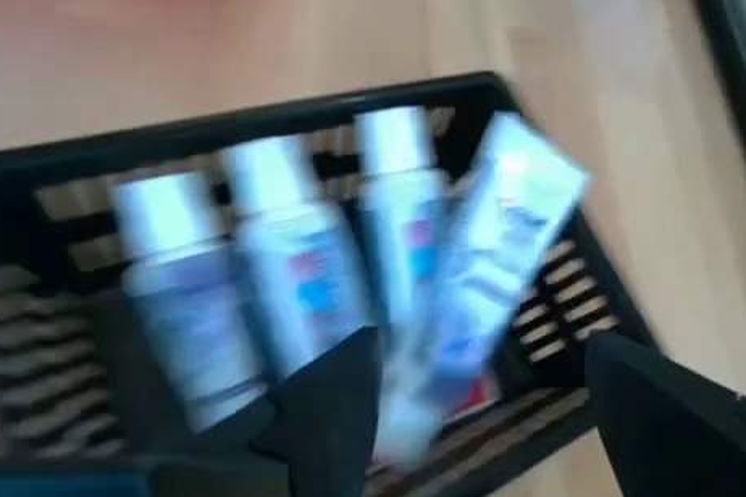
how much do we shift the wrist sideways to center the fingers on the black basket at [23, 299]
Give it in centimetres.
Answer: left: 10.6
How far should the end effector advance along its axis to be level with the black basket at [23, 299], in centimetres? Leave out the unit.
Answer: 1.2
